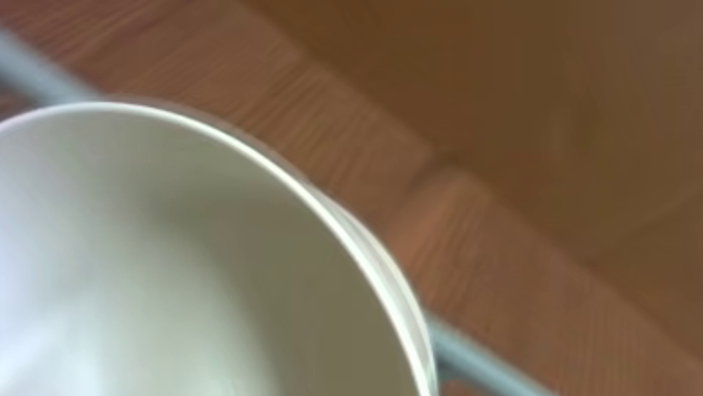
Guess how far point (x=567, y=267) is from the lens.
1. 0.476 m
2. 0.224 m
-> 1
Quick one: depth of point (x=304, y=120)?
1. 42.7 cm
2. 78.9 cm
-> 1
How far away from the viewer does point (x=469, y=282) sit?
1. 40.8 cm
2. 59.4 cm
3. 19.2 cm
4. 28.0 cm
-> 1
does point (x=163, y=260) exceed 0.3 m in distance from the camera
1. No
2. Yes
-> 1
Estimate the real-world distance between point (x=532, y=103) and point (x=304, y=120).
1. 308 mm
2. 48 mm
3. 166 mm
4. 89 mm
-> 3
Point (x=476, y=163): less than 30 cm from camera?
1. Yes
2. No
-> 2
